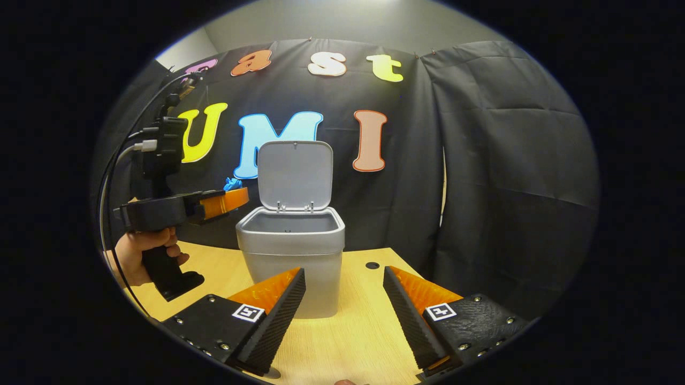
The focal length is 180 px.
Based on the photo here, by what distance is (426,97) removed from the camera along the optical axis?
0.628 meters

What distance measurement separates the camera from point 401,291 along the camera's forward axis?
3.81 inches

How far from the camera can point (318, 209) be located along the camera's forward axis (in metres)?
0.444

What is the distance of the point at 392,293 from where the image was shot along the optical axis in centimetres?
11.2

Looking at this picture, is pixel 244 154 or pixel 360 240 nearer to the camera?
pixel 244 154

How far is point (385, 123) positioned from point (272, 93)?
512 mm

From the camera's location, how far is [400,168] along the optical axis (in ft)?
2.407

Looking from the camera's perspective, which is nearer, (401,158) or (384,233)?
(401,158)

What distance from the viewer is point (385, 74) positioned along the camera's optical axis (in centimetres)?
61.3

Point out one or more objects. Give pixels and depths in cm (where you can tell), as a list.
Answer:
- desk (354, 331)
- paper (231, 184)
- grey garbage bin (291, 251): 25.4 cm

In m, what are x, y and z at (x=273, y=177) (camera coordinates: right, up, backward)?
(-0.179, 0.056, -0.397)

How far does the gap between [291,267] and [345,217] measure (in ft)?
1.541

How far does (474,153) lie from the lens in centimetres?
50.8

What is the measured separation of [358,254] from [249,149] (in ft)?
2.091

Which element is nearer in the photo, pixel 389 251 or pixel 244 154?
pixel 244 154

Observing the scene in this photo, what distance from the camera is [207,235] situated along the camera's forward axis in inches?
22.24

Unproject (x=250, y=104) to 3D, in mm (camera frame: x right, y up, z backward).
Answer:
(-387, 435, -515)

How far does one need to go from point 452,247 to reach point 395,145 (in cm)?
57.3
